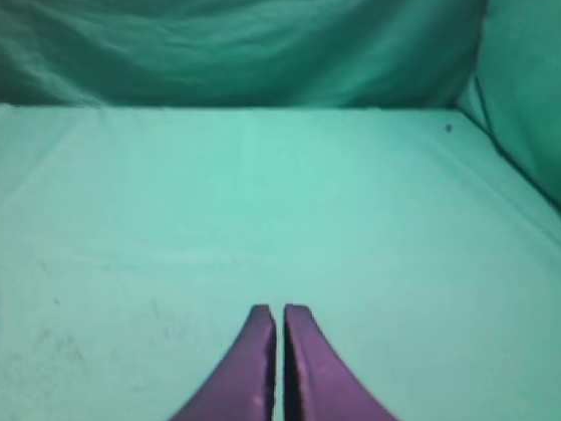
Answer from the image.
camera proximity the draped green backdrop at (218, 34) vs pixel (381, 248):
pixel (381, 248)
